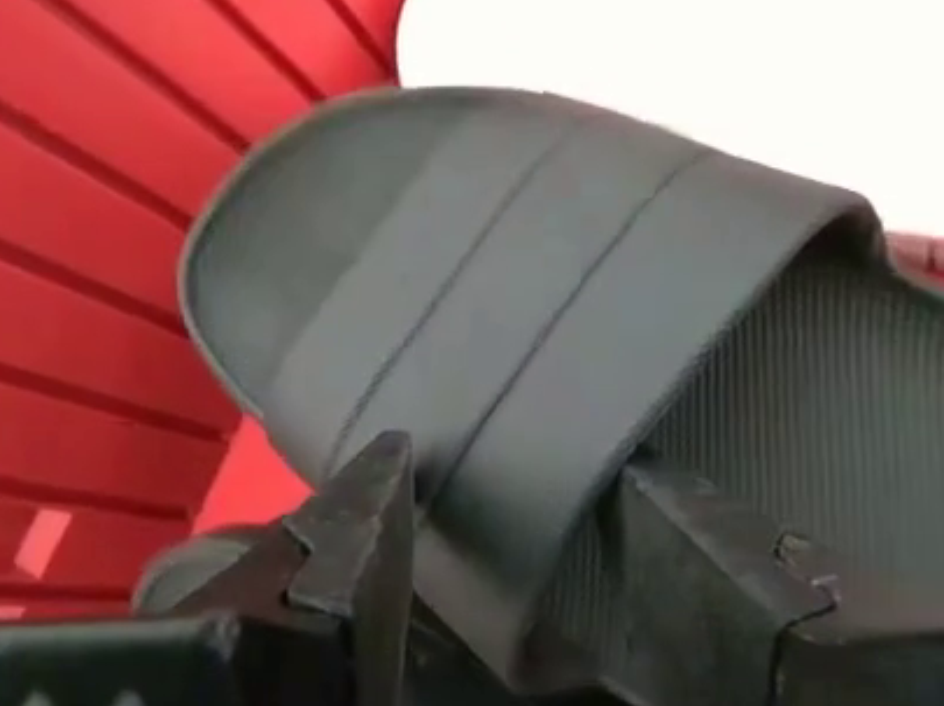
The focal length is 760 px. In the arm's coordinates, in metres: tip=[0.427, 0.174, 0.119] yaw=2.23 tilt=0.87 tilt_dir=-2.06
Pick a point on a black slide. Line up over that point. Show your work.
Black slide: pixel (548, 299)
Going straight down, the gripper lands at: (507, 458)
Offset right in the picture ≈ 0.009 m
Offset up in the picture ≈ 0.022 m
Picture right, in the arm's axes = (cos(yaw), sin(yaw)) = (cos(2.23), sin(2.23)) = (-0.612, 0.790)
Picture up, in the arm's axes = (-sin(yaw), cos(yaw)) = (-0.790, -0.612)
Move = offset right * picture right + offset up * picture up = 0.009 * (-0.612, 0.790) + 0.022 * (-0.790, -0.612) = (-0.023, -0.006) m
New position = tip + move = (0.427, 0.174) + (-0.023, -0.006) = (0.404, 0.168) m
Length of the move = sqrt((-0.023)^2 + (-0.006)^2) = 0.024 m
Lined up already (within 0.02 m)? 0.024 >= 0.02, so no
